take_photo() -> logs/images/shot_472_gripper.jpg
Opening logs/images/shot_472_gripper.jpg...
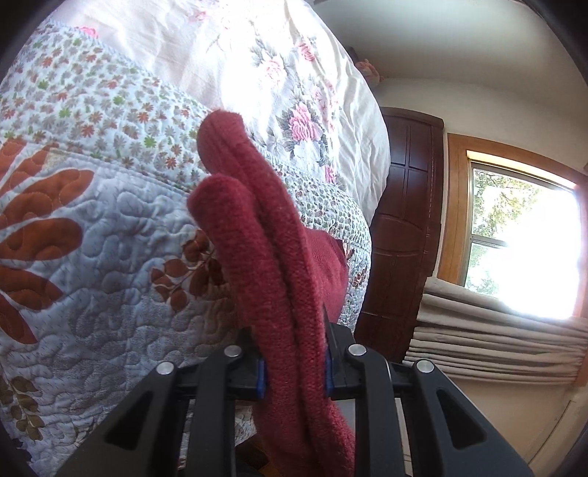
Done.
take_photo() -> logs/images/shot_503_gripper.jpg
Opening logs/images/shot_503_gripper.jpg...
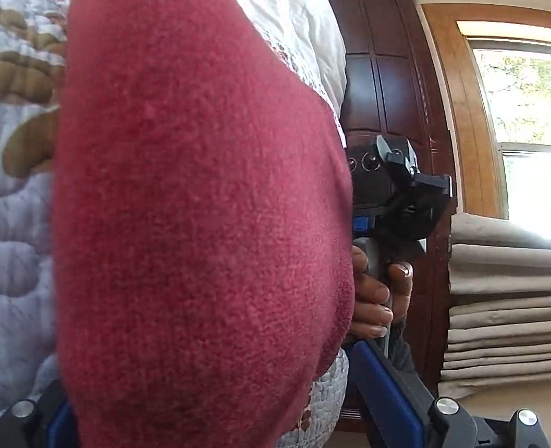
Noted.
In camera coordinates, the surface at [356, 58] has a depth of 106.2 cm.
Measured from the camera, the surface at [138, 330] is 6.2 cm away.
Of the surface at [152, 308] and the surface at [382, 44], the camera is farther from the surface at [382, 44].
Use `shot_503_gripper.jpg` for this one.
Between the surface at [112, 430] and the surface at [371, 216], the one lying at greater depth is the surface at [371, 216].
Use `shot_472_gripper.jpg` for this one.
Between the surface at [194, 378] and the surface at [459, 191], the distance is 149.4 cm.
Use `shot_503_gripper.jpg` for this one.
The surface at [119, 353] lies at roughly 5.9 cm from the camera.
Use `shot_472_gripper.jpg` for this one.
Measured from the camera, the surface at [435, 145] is 111.4 cm away.
